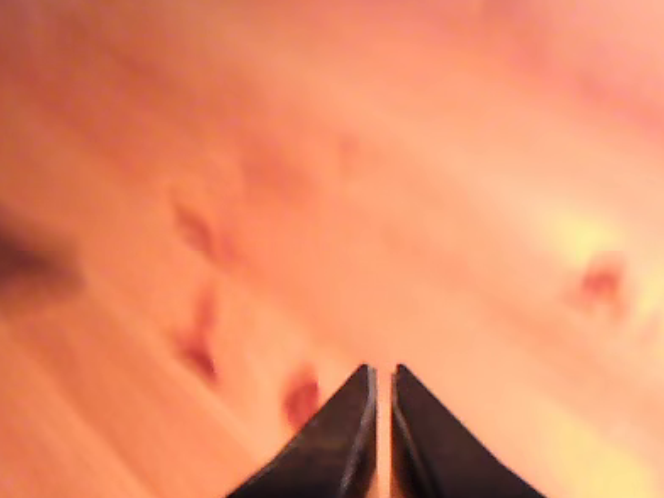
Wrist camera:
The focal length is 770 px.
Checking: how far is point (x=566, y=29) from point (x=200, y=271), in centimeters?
24.8
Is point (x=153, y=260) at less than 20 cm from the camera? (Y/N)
N
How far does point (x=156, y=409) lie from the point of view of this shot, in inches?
13.7
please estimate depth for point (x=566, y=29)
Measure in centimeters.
43.5
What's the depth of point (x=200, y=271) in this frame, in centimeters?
38.2
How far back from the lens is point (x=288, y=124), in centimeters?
42.7
